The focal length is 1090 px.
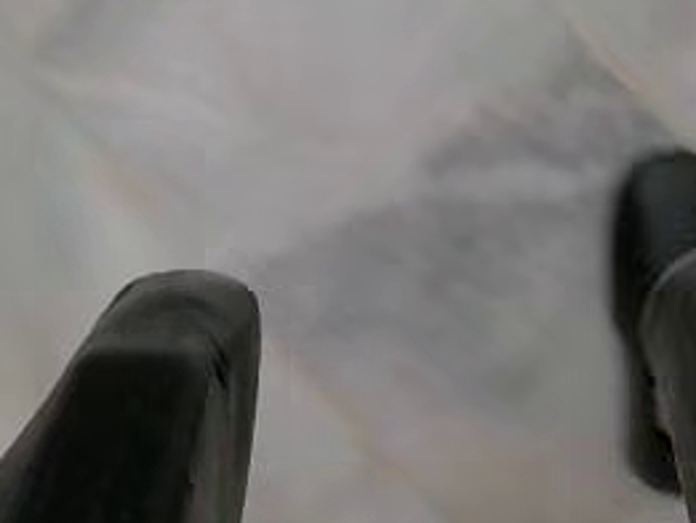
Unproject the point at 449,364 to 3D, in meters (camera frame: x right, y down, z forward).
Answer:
(0.059, 0.060, 0.631)

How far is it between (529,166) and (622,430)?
0.163 m

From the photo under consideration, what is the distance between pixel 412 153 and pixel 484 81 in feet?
0.188

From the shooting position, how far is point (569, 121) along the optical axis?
1.989 ft

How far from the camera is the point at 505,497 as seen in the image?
2.090ft

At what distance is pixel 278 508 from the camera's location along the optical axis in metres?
0.651

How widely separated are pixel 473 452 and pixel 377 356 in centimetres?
8.0

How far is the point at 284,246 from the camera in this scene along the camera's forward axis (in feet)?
2.072

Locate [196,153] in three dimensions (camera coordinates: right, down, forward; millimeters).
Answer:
(-88, -62, 630)

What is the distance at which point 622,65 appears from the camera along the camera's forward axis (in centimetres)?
59.9

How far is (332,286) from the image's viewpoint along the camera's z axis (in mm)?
632

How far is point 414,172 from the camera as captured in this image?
24.35 inches

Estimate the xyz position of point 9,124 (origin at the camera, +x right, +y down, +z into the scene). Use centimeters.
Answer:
(-19.8, -8.0, 63.9)

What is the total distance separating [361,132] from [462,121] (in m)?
0.058

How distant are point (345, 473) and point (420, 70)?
240mm

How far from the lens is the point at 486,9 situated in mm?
603

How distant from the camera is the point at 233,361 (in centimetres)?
8.4

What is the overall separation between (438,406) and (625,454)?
112 millimetres
